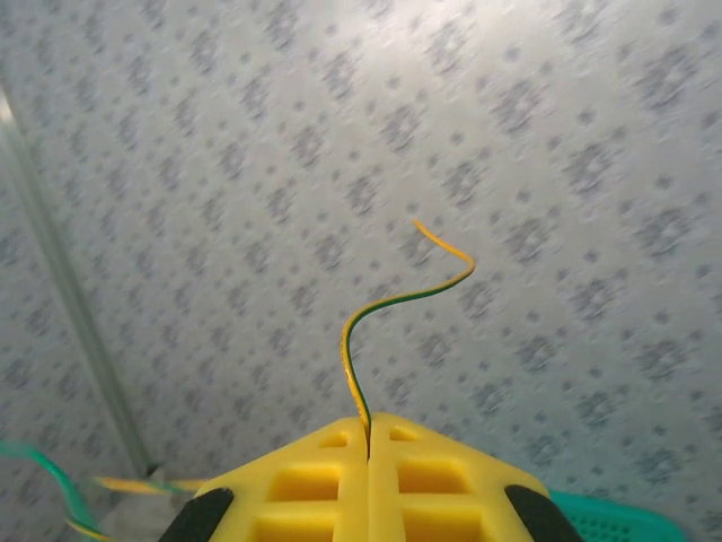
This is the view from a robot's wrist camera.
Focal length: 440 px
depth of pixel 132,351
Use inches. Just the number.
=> 31.8
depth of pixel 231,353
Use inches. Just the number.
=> 27.3
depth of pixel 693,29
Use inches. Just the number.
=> 13.3
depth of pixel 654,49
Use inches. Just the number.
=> 13.8
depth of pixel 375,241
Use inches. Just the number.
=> 20.3
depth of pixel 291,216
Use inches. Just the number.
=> 21.8
